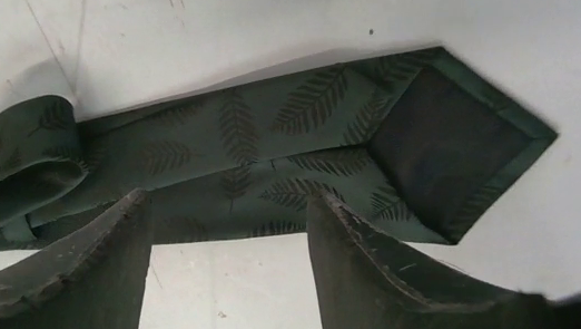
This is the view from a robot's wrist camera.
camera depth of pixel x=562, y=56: 186mm.
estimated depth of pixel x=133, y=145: 220mm.
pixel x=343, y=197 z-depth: 212mm.
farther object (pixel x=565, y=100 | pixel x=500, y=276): Pixel x=500, y=276.
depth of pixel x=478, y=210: 202mm.
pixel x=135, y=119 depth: 220mm.
